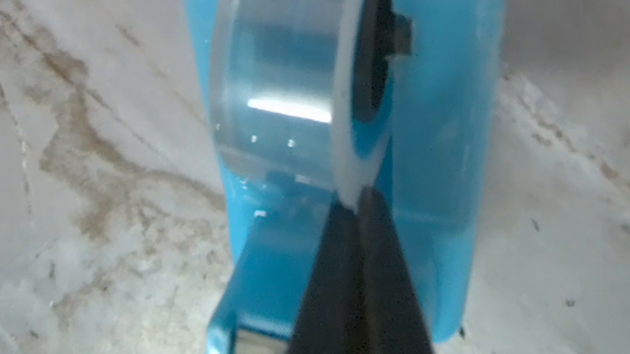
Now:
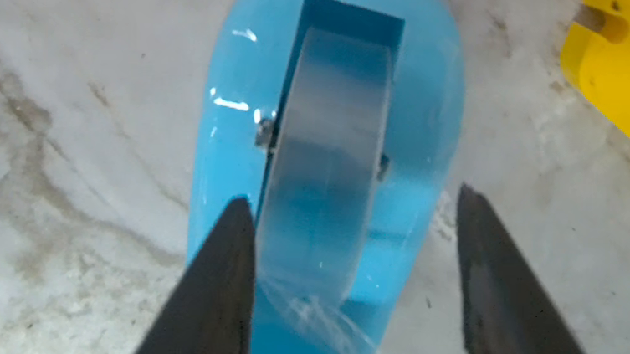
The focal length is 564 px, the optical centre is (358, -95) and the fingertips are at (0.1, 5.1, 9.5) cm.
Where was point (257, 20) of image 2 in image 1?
out of view
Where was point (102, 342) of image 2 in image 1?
[177, 300]
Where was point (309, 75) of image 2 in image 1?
out of view
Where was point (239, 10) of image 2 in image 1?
out of view
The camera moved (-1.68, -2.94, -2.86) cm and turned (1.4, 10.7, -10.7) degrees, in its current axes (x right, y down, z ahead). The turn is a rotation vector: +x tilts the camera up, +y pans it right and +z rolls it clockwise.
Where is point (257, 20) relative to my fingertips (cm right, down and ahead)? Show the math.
Match in image 1: out of view, so can't triangulate
Depth ≈ 11.5 cm
Right of the camera ≈ -2.1 cm
Down from the camera ≈ 2.2 cm
Offset = (right, down, depth) - fingertips = (-2.1, 2.2, 11.5) - (0.1, 5.1, 9.5) = (-2.2, -2.9, 2.0) cm
Between the fingers? no
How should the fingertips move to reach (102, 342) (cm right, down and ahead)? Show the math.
Match in image 1: (177, 300)
Lens distortion: small
Without the rotation = (177, 300) rotated by (-1.4, -10.7, 10.7) degrees = (-36, 305)
Shift in x = -36 - 102 = -138 px
Pixels from centre = -36 - 358 = -394 px
Depth = (focal length × move right - pixels from centre × move ahead) / shift = (564 × (-1.68) - (-394) × (-2.86)) / (-138) = (-947.52 - 1126.84) / (-138) = -2074.36 / (-138) = 15.0 cm
Right of the camera ≈ -6.9 cm
Down from the camera ≈ 10.8 cm
Offset = (right, down, depth) - fingertips = (-6.9, 10.8, 15.0) - (0.1, 5.1, 9.5) = (-7.0, 5.7, 5.5) cm
Between the fingers? no
